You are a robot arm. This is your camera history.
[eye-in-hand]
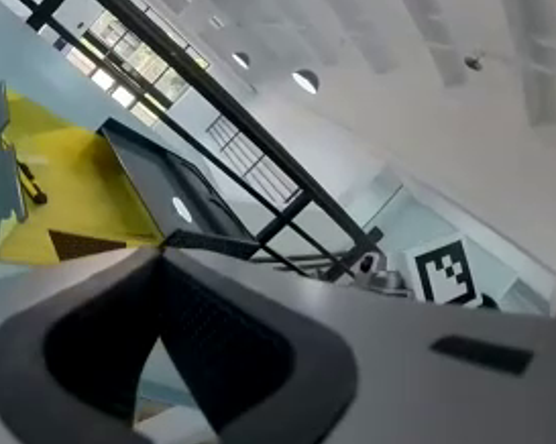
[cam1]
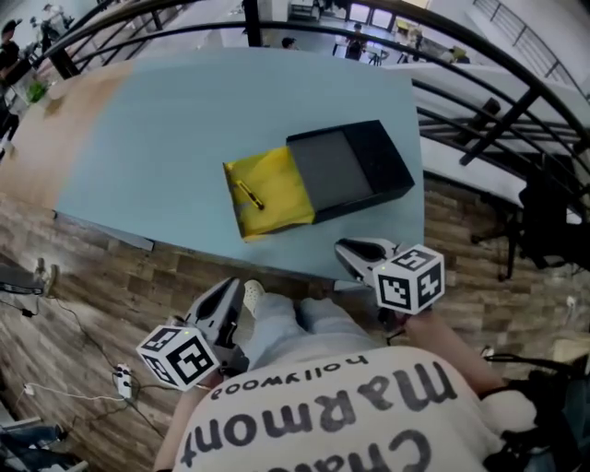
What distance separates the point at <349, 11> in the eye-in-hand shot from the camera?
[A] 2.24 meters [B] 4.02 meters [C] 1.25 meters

B

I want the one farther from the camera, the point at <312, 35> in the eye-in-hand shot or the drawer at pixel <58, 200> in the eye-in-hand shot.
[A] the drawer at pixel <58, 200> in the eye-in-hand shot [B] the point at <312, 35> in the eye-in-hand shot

B

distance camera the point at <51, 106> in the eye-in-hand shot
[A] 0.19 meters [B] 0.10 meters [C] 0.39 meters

C

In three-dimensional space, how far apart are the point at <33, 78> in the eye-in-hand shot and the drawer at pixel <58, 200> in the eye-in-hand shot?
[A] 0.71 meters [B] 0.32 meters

B

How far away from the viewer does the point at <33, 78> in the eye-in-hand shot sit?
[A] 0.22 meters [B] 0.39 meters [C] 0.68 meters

B

